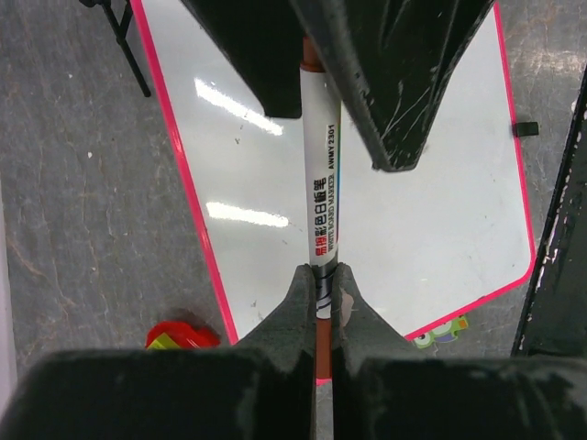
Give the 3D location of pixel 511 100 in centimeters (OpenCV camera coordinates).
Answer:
(20.0, -11.0, 34.6)

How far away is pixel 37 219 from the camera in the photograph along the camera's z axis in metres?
0.59

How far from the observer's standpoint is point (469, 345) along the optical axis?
0.43 m

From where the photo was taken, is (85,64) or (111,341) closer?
(85,64)

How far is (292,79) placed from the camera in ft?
0.46

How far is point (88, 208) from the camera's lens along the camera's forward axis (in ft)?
1.82

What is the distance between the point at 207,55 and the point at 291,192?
10.2 centimetres

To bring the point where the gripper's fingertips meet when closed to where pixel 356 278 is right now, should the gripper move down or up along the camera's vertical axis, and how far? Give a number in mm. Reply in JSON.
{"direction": "down", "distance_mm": 25}

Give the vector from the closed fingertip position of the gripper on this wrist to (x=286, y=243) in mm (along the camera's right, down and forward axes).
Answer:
(-16, -3, 128)

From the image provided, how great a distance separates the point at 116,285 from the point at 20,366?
0.25 metres

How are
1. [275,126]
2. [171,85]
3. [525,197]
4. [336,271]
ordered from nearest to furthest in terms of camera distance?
1. [336,271]
2. [171,85]
3. [275,126]
4. [525,197]

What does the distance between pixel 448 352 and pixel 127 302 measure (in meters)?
0.43

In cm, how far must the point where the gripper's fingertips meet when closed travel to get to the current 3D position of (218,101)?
15.5

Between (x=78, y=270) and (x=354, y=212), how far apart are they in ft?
1.51

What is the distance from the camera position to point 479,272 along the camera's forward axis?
1.125 feet

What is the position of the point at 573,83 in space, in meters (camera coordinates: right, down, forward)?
(0.266, -0.130, 0.350)

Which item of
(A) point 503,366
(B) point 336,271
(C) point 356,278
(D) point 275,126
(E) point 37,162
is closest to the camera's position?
(A) point 503,366

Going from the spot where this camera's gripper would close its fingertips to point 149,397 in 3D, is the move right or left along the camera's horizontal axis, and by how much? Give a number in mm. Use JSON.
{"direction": "left", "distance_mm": 24}

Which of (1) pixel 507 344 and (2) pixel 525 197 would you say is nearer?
(2) pixel 525 197

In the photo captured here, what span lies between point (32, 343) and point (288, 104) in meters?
0.68

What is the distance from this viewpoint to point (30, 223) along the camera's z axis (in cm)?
59.3

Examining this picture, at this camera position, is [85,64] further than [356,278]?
Yes

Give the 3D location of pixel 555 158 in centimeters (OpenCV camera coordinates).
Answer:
(25.9, -6.1, 36.8)

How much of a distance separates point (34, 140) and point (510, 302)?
630 millimetres

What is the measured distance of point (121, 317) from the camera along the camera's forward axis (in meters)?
0.58

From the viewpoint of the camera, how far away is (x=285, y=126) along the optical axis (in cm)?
27.2

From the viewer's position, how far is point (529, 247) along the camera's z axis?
0.37 m
